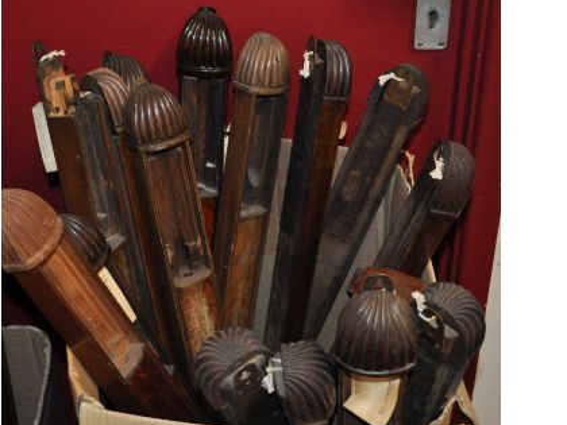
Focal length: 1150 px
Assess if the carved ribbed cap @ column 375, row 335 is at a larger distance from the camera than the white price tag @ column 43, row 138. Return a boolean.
false
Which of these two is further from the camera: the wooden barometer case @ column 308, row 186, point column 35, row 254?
wooden barometer case @ column 308, row 186
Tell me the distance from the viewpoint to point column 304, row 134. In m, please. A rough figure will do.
1.5
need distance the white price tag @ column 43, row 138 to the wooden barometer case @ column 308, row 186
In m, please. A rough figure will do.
0.4
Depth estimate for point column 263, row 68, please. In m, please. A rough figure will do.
1.4
